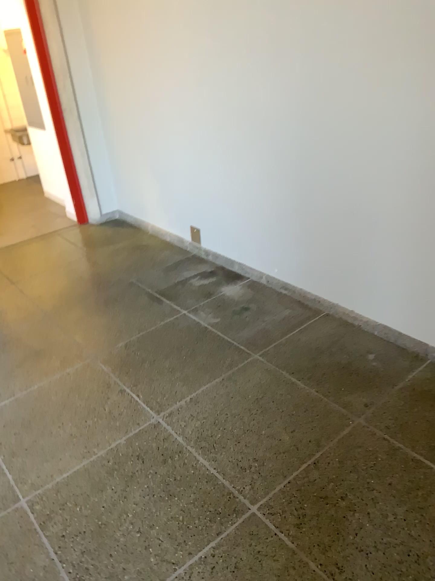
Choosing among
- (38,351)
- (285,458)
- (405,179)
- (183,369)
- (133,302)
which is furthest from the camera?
(133,302)

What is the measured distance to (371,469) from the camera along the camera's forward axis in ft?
6.56

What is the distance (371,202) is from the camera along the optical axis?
8.25 ft

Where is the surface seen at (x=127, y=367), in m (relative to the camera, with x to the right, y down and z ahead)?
(-0.51, 0.48, 2.76)

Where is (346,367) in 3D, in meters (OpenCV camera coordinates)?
(0.70, 0.45, 2.57)

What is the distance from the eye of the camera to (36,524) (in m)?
1.92

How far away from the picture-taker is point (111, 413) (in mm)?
2447

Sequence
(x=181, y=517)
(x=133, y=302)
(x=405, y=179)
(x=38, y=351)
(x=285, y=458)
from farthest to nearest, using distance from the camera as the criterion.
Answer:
(x=133, y=302) → (x=38, y=351) → (x=405, y=179) → (x=285, y=458) → (x=181, y=517)

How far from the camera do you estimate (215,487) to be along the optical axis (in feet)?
6.54

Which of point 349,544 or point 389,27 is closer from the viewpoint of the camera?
point 349,544

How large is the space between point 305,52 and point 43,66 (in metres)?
2.68

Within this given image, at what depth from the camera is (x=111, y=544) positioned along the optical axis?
1.82 meters

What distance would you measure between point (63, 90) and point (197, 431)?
11.2ft

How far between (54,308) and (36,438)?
127 centimetres

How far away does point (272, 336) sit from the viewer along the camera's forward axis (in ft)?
9.51

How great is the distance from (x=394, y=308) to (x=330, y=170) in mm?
840

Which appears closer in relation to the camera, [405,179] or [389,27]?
[389,27]

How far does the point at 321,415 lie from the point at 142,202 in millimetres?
2819

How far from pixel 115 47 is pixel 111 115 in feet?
2.13

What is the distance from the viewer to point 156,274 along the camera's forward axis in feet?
12.3

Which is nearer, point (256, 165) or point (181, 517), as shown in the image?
point (181, 517)

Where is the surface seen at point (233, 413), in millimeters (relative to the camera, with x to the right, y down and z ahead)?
(83, 632, 2367)

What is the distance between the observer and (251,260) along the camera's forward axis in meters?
3.49
